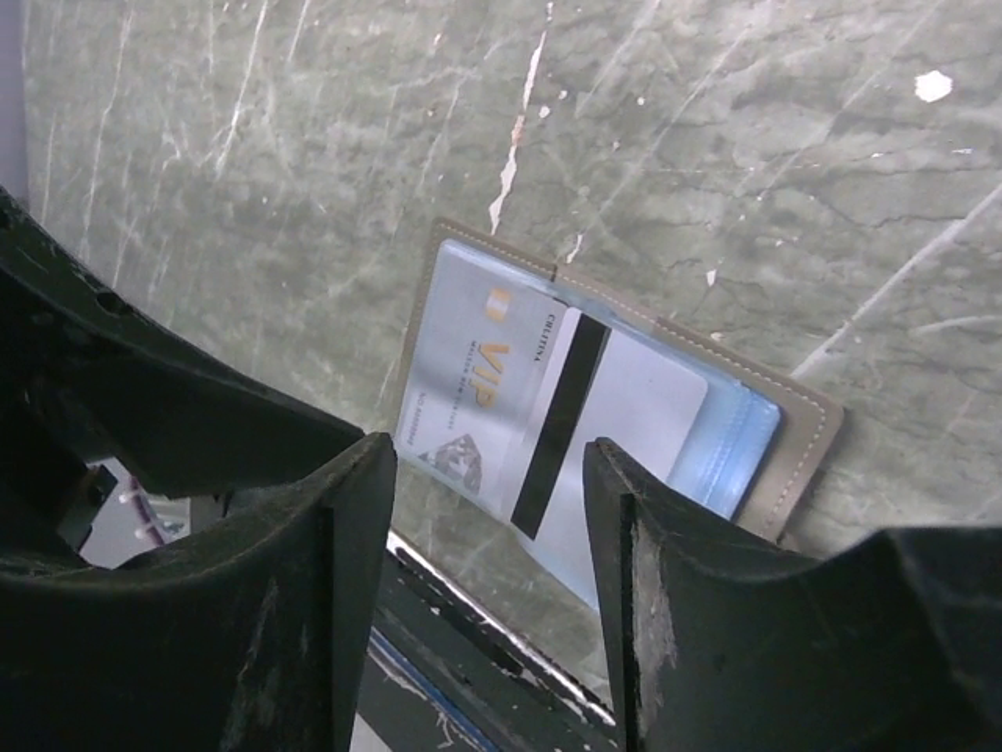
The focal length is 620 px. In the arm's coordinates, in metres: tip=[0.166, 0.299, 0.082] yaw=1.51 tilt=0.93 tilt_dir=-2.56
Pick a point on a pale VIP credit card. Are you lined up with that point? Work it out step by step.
Pale VIP credit card: at (489, 329)
Spot straight below the gripper: (622, 397)
Error right in the image: about -0.055 m
Error up in the image: about 0.018 m
Image right, in the arm's axes = (cos(yaw), sin(yaw)) = (cos(1.51), sin(1.51)) = (0.061, 0.998)
Image up, in the arm's axes = (-sin(yaw), cos(yaw)) = (-0.998, 0.061)
Move = error right * image right + error up * image up = -0.055 * (0.061, 0.998) + 0.018 * (-0.998, 0.061) = (-0.021, -0.054) m
New position = tip + move = (0.166, 0.299) + (-0.021, -0.054) = (0.145, 0.245) m
Distance to move = sqrt((-0.021)^2 + (-0.054)^2) = 0.058 m
Lined up (within 0.02 m)? 0.058 >= 0.02, so no
